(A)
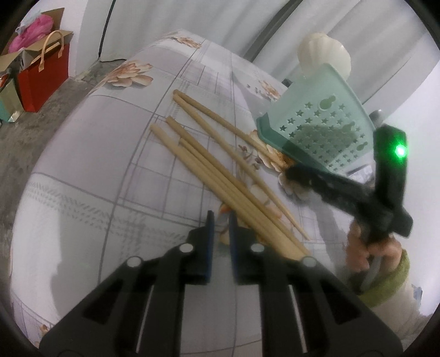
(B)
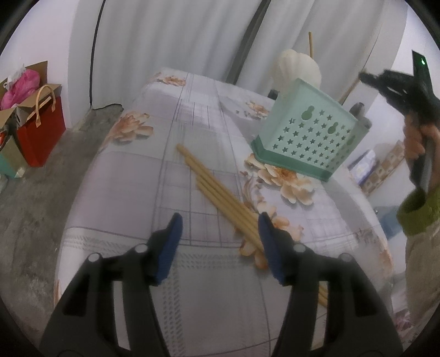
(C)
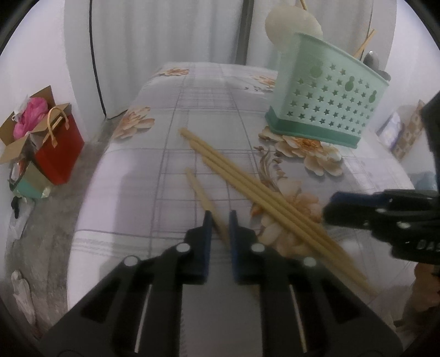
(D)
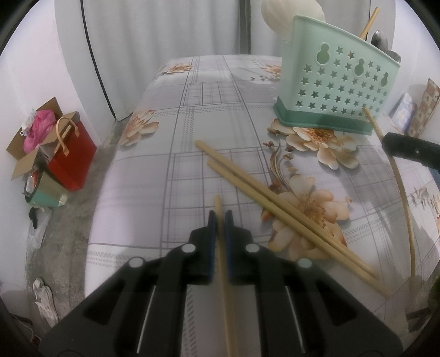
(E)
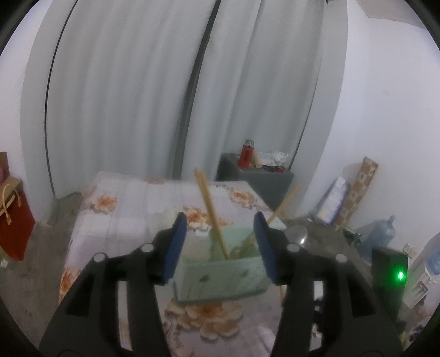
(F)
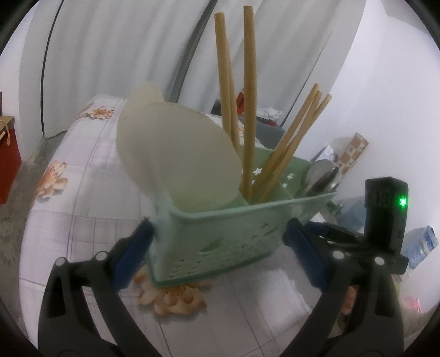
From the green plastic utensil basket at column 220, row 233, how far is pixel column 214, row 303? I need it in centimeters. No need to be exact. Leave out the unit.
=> 12
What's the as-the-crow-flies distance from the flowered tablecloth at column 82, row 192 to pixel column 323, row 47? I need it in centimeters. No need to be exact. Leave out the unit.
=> 190
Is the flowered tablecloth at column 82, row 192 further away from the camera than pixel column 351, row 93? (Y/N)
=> N.
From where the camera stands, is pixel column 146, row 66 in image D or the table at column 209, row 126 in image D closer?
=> table at column 209, row 126 in image D
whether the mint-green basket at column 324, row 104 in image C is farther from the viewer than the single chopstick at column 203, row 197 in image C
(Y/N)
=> Y.
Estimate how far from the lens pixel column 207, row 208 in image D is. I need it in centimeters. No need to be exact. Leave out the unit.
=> 14
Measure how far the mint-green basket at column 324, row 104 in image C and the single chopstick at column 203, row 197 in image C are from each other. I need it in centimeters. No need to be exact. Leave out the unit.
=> 20
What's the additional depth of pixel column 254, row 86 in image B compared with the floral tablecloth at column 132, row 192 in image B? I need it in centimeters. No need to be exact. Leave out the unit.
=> 82
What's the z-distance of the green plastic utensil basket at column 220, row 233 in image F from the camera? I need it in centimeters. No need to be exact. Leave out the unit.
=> 11
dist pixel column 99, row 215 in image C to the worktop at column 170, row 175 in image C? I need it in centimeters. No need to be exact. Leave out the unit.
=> 8
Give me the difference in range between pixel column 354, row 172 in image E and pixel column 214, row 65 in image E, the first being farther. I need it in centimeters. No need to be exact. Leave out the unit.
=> 62
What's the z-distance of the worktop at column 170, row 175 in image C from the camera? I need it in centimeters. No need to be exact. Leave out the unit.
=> 16
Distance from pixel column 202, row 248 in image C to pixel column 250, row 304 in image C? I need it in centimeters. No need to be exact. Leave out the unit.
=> 6
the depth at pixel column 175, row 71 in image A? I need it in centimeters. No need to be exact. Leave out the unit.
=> 22
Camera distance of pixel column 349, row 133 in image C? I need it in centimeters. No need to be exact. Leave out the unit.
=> 22
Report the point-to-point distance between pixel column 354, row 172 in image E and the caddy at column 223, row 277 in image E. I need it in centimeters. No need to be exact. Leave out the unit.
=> 188
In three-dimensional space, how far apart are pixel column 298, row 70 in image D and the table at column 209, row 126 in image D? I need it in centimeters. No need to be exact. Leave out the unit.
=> 13
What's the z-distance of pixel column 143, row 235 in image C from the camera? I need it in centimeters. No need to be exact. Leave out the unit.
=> 11
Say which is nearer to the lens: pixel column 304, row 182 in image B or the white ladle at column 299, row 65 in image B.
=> white ladle at column 299, row 65 in image B
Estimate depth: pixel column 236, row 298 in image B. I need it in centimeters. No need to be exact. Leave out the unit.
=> 11
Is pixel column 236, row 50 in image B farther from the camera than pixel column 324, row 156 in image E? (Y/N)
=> N.
